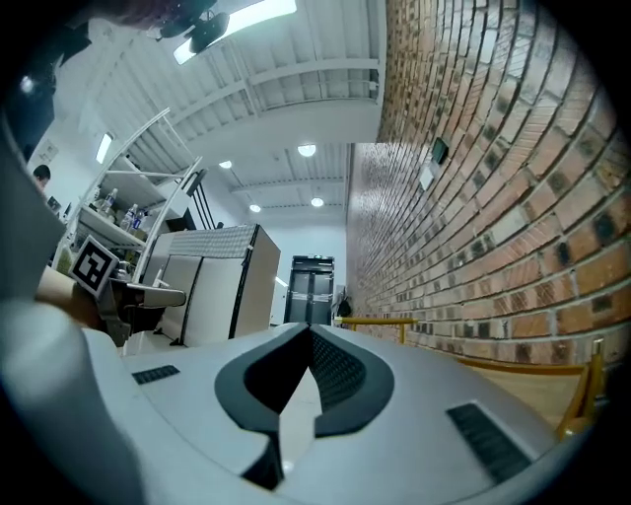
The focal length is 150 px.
**I need to know which of the point at column 338, row 140 and the point at column 364, row 261 is farther from the camera. Answer in a sentence.**
It's the point at column 364, row 261.

**the point at column 323, row 258 vs the point at column 420, row 177, which is further away
Answer in a sentence.**
The farther one is the point at column 323, row 258.

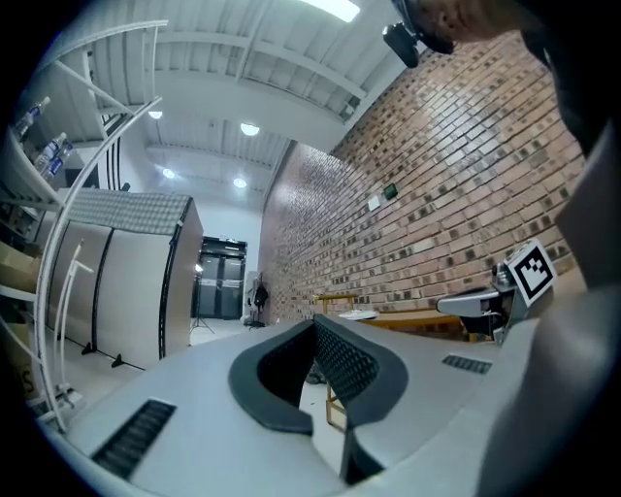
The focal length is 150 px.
**I need to know which of the point at column 272, row 172 and the point at column 314, row 293 is farther from the camera. Answer in a sentence.**
It's the point at column 272, row 172.

**the point at column 385, row 206 vs the point at column 323, row 159, which is further away
Answer in a sentence.**
The farther one is the point at column 323, row 159.

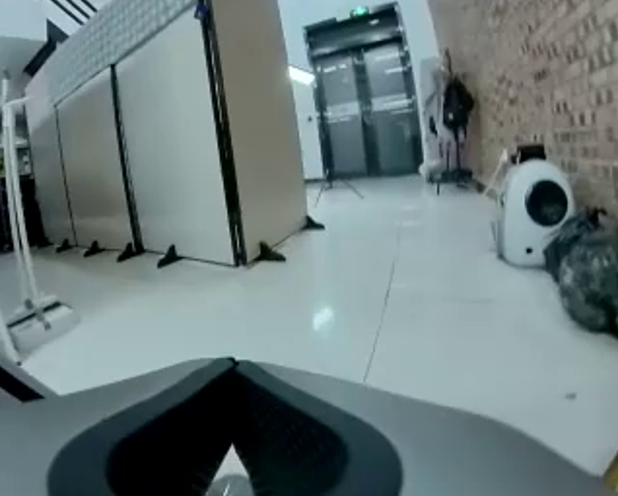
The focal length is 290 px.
**I need to know which of the point at column 199, row 244 and the point at column 366, row 125 is farther from the camera. Answer in a sentence.**
It's the point at column 366, row 125.

**the point at column 377, row 102 vs the point at column 228, row 150, which is further away
Answer in a sentence.**
The farther one is the point at column 377, row 102.

